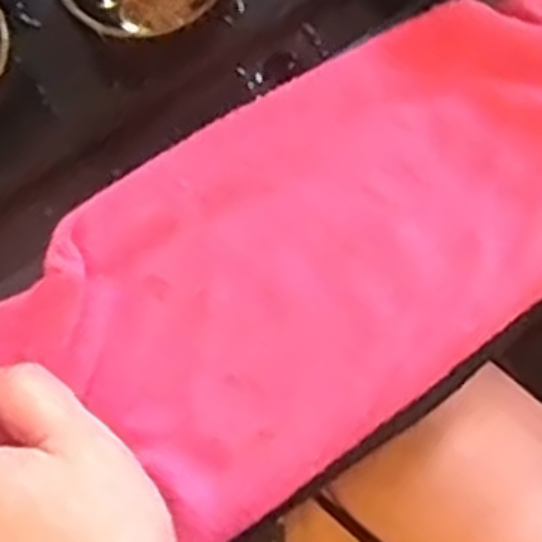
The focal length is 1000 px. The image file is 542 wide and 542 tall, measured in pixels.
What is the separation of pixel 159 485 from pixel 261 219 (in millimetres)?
104

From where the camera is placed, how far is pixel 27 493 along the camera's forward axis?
0.337 metres

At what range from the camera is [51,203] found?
43.5 cm

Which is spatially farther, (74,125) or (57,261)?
(74,125)

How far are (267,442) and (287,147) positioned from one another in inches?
4.45

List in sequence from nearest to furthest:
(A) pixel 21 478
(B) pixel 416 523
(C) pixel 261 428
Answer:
(A) pixel 21 478 < (C) pixel 261 428 < (B) pixel 416 523

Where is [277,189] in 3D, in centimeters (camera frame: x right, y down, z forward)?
(0.2, -3.2, 39.9)

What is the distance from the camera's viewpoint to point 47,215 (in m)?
0.434

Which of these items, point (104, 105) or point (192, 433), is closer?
point (192, 433)

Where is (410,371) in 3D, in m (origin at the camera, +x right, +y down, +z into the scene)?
(0.053, 0.037, 0.384)

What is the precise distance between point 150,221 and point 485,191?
0.133m

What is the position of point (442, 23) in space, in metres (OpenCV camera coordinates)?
(0.071, -0.103, 0.405)

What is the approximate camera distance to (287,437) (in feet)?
1.253

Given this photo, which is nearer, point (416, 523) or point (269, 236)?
point (269, 236)

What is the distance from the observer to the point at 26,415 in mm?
360

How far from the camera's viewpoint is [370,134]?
403mm

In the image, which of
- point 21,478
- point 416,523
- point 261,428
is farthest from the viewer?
point 416,523

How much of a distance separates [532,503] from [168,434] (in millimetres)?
163

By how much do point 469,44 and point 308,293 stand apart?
0.123 metres

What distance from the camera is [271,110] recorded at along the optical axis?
0.402 m

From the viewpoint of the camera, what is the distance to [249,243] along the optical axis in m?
0.396

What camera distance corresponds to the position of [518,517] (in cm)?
43.3

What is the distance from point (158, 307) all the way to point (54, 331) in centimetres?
3.8
